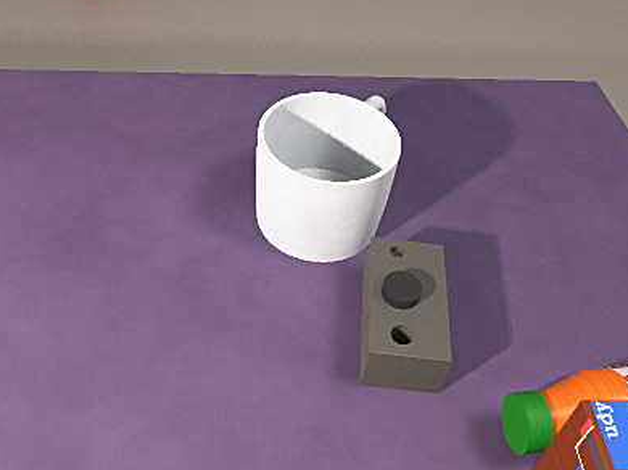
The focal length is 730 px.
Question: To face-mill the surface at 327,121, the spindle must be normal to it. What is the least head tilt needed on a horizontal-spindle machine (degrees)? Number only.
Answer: 1

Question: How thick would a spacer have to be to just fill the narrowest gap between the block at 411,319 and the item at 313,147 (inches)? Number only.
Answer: 0.4

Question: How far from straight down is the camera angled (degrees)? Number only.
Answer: 43

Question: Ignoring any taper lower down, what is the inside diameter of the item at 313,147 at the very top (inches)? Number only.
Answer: 3.1

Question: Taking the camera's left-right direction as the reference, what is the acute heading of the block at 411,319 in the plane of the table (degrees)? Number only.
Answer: 86

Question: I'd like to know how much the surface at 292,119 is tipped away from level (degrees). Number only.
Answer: 89

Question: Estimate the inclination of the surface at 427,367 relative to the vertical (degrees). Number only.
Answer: 0

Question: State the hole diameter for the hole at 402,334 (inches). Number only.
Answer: 0.5

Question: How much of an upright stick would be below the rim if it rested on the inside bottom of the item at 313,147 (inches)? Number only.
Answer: 2.3

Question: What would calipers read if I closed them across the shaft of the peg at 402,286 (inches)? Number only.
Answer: 0.8

